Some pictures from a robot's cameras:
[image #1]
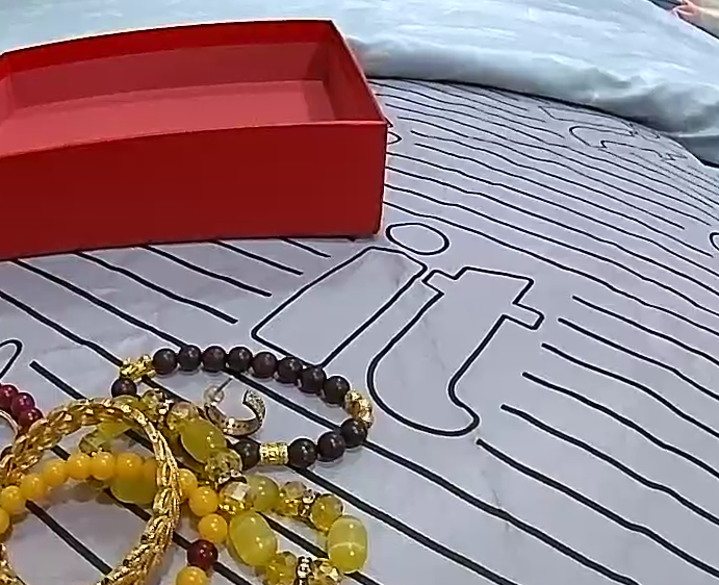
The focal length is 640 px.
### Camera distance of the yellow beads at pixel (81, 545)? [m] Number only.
0.143

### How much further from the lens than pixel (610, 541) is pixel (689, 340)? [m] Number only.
0.075

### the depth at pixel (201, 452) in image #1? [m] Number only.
0.158

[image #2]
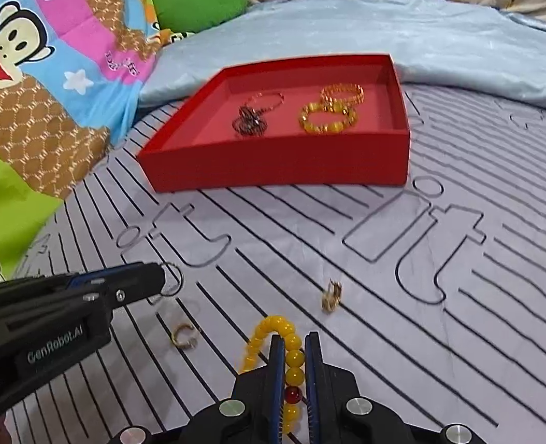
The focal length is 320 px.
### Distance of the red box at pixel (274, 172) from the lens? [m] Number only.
0.261

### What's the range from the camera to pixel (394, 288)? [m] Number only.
0.180

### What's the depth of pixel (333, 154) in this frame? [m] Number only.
0.236

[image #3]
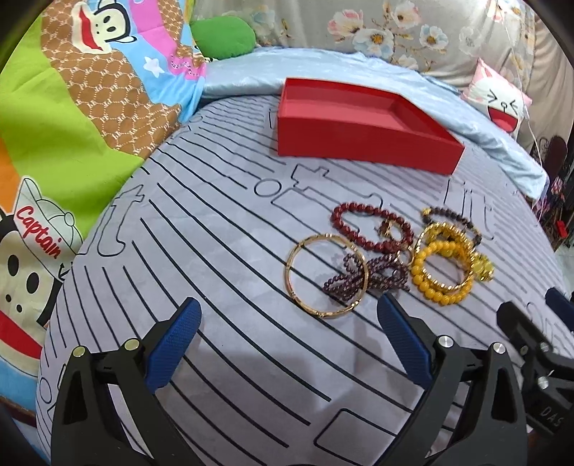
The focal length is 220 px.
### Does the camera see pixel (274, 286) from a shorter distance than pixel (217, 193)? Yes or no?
yes

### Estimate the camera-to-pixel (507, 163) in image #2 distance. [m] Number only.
0.241

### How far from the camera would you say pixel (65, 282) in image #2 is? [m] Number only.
0.142

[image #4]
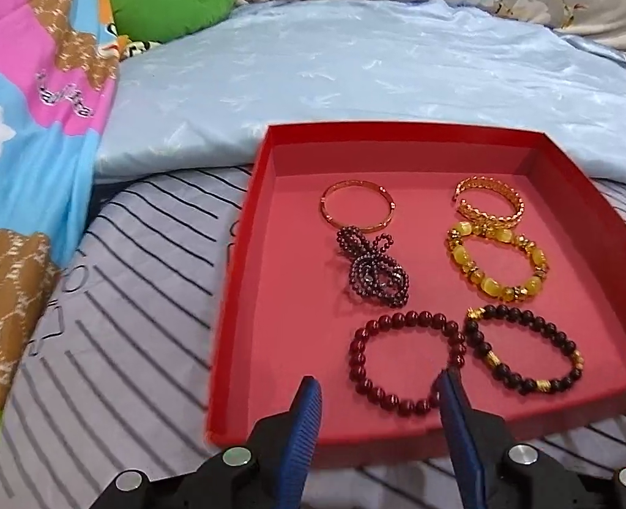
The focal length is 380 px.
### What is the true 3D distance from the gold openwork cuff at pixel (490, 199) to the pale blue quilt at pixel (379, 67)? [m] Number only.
0.254

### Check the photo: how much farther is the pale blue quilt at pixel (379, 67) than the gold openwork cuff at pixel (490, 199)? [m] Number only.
0.153

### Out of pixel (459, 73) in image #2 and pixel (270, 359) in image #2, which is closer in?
pixel (270, 359) in image #2

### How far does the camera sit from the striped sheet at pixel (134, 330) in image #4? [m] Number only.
0.208

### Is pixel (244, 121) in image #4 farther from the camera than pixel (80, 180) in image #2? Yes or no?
no

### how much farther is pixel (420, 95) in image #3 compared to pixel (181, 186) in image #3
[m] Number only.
0.254

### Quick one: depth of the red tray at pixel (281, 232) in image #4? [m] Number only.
0.259

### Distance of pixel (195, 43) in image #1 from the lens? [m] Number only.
0.423

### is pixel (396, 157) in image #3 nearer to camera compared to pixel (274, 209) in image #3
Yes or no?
no

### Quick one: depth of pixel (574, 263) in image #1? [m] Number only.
0.266

